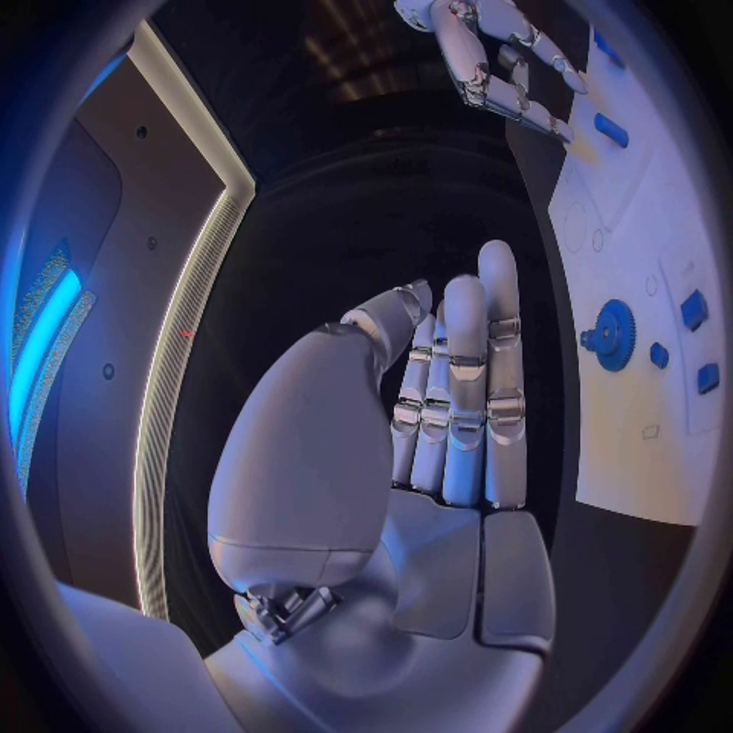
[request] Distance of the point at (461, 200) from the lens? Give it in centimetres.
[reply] 59.3 centimetres
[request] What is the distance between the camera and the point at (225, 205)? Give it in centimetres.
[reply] 122.0 centimetres
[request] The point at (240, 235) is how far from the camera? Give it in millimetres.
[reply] 1210 millimetres
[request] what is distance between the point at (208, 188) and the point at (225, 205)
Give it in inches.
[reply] 7.3 inches
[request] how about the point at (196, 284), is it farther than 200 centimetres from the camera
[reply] no
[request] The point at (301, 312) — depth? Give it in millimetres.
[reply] 736 millimetres
